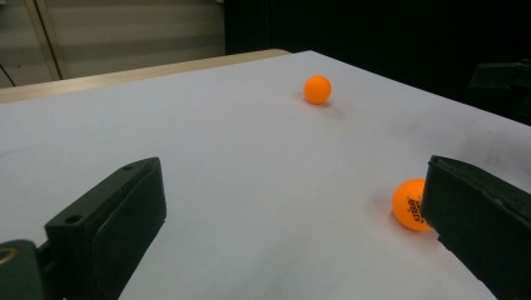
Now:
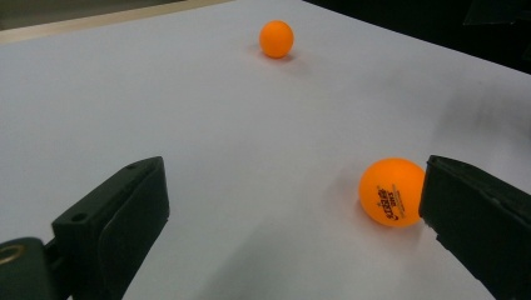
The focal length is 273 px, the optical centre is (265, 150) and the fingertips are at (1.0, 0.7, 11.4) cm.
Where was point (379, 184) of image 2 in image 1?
[409, 195]
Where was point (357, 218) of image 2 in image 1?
[390, 224]
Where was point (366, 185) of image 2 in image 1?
[398, 197]
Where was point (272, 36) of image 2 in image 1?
[314, 87]
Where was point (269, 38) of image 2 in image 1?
[311, 88]
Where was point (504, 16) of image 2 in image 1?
[500, 82]
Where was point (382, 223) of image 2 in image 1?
[411, 227]
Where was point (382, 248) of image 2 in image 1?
[411, 246]
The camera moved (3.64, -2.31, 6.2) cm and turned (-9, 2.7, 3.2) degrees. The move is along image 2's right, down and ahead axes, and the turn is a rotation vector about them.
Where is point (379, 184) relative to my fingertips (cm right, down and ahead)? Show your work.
Match in image 1: (409, 195)
Lens distortion: small
Without the rotation = (409, 195) rotated by (9, -2.7, -3.2) degrees = (392, 144)
Parallax in y = 144 - 184 = -40 px
Pixels from centre = 144 - 150 = -6 px
Depth = (focal length * move down - pixels from centre * move ahead) / parallax = (273 * (-2.31) - (-6) * 6.2) / (-40) = (-630.63 - (-37.2)) / (-40) = -593.43 / (-40) = 14.8 cm
Right of the camera = (x - centre x) * depth / focal length = (379 - 265) * 14.8 / 273 = 6.2 cm
Down from the camera = (y - centre y) * depth / focal length = (184 - 150) * 14.8 / 273 = 1.8 cm
Offset = (right, down, depth) - fingertips = (6.2, 1.8, 14.8) - (1.0, 0.7, 11.4) = (5.2, 1.1, 3.4) cm
Between the fingers? no
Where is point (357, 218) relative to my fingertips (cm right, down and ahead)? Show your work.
Match in image 1: (390, 224)
Lens distortion: small
Without the rotation = (390, 224) rotated by (9, -2.7, -3.2) degrees = (374, 172)
Parallax in y = 172 - 218 = -46 px
Pixels from centre = 172 - 150 = 22 px
Depth = (focal length * move down - pixels from centre * move ahead) / parallax = (273 * (-2.31) - 22 * 6.2) / (-46) = (-630.63 - 136.4) / (-46) = -767.03 / (-46) = 16.7 cm
Right of the camera = (x - centre x) * depth / focal length = (357 - 265) * 16.7 / 273 = 5.6 cm
Down from the camera = (y - centre y) * depth / focal length = (218 - 150) * 16.7 / 273 = 4.2 cm
Offset = (right, down, depth) - fingertips = (5.6, 4.2, 16.7) - (1.0, 0.7, 11.4) = (4.6, 3.5, 5.3) cm
Between the fingers? no
